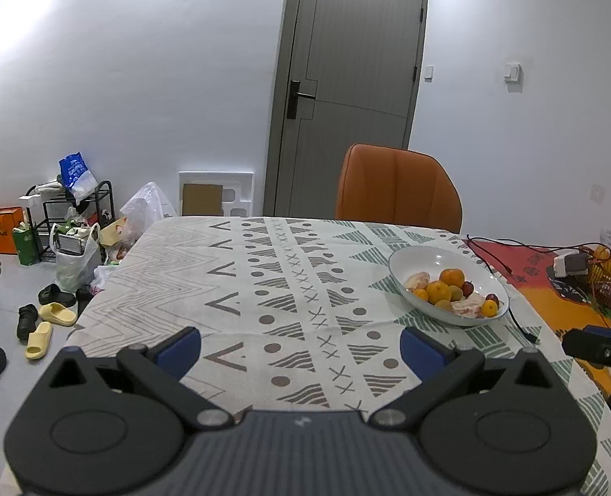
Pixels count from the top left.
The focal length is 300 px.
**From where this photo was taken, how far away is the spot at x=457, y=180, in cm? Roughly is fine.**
~138 cm.

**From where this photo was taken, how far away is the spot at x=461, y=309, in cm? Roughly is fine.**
~38 cm.

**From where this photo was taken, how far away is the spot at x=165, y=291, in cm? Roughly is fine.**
~37 cm.

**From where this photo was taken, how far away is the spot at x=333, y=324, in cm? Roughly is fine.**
~36 cm.

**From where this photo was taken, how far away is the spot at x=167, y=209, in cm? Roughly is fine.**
~160 cm.

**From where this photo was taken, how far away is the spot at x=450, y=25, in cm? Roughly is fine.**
~122 cm.

